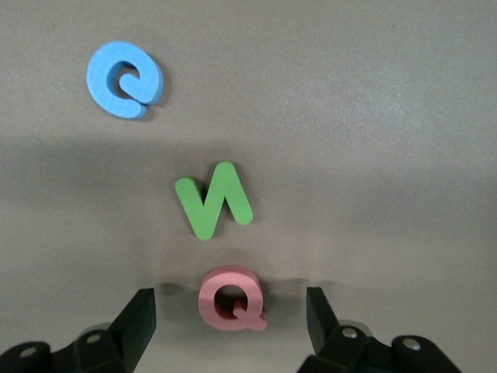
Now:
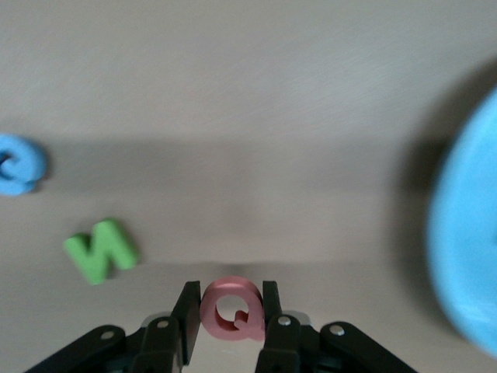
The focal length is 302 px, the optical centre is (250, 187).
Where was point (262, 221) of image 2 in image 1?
[403, 184]
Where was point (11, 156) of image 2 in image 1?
[132, 69]
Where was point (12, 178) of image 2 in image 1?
[128, 96]
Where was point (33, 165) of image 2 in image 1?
[154, 85]
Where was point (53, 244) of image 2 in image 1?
[155, 187]
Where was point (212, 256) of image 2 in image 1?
[339, 221]
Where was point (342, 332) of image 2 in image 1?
on the gripper
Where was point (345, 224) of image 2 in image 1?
out of view
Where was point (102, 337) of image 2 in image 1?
on the gripper
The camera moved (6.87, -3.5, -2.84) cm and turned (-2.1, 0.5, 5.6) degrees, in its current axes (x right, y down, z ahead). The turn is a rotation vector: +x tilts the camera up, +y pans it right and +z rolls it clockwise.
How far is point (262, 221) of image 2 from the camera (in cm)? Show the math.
In image 1: (403, 184)
Lens distortion: small
With the camera's turn undone = (403, 184) rotated by (2.1, -0.5, -5.6) degrees = (398, 158)
Shift in x = 398 - 262 = 136 px
Pixels from centre = 398 - 250 = 148 px
Depth = (focal length * move right - pixels from centre * move ahead) / shift = (302 * 6.87 - 148 * (-2.84)) / 136 = (2074.74 - (-420.32)) / 136 = 2495.06 / 136 = 18.3 cm
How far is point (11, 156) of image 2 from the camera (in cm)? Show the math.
In image 1: (132, 69)
Lens distortion: small
With the camera's turn undone = (132, 69) rotated by (2.1, -0.5, -5.6) degrees = (115, 68)
Shift in x = 115 - 11 = 104 px
Pixels from centre = 115 - 250 = -135 px
Depth = (focal length * move right - pixels from centre * move ahead) / shift = (302 * 6.87 - (-135) * (-2.84)) / 104 = (2074.74 - 383.4) / 104 = 1691.34 / 104 = 16.3 cm
